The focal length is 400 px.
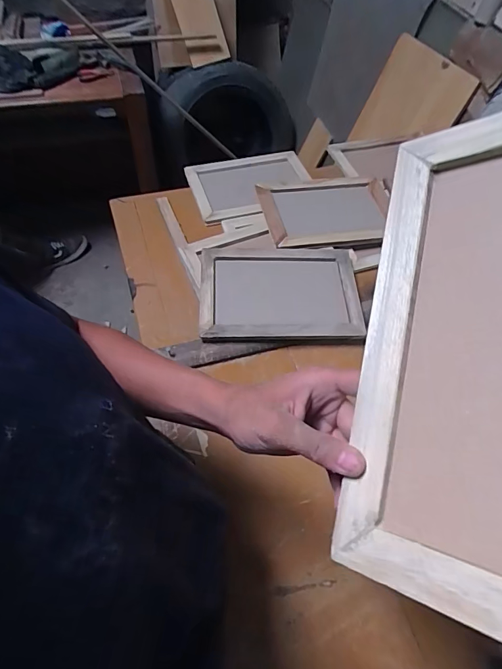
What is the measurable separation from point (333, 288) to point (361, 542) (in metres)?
0.573

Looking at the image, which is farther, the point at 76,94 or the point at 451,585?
the point at 76,94

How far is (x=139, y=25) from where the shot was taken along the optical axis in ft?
4.971

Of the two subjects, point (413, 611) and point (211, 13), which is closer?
point (413, 611)

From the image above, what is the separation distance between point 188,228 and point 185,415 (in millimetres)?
605

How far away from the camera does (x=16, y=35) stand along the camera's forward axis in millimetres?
1325

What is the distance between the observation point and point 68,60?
1227 millimetres

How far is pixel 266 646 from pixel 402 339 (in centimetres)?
45.0

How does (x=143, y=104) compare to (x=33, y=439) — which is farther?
(x=143, y=104)

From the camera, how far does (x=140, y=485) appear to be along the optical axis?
27.3 centimetres

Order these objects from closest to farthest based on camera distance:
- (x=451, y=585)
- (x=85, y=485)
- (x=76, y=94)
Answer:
(x=451, y=585)
(x=85, y=485)
(x=76, y=94)

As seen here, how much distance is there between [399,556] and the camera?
226 millimetres

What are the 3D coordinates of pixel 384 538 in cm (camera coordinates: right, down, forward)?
(7.7, 11.9, 23.4)

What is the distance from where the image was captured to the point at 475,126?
0.881 ft

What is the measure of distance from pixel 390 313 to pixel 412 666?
48.1cm

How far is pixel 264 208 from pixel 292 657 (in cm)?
80.3

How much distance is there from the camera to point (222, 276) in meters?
0.768

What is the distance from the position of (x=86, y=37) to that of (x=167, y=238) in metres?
0.921

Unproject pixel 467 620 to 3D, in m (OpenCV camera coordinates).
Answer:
(0.105, 0.139, 0.195)

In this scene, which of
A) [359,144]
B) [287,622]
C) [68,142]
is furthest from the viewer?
[68,142]

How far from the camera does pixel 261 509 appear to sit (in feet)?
1.917

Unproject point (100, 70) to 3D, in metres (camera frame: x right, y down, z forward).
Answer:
(-0.484, -0.847, 1.293)

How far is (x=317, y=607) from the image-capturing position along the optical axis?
1.714 ft
